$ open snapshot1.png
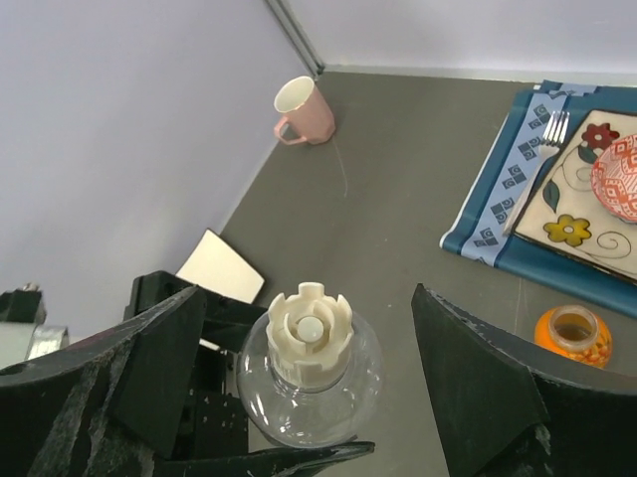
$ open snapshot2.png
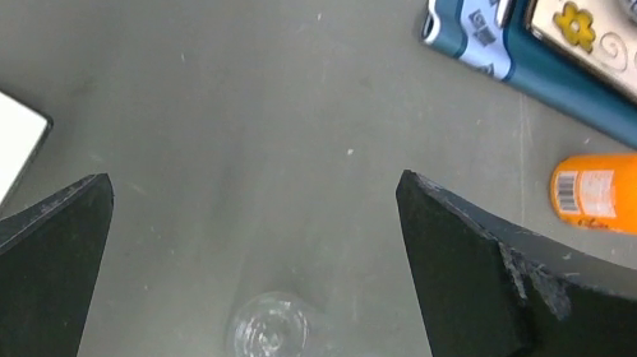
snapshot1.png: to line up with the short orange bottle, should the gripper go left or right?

right

